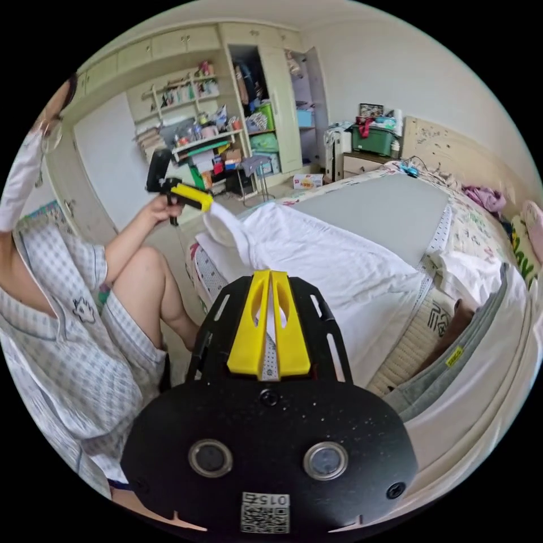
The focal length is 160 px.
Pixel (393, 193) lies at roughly 0.7 metres from the camera.
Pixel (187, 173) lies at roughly 1.9 metres from the camera.
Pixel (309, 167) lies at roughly 2.9 metres from the camera.
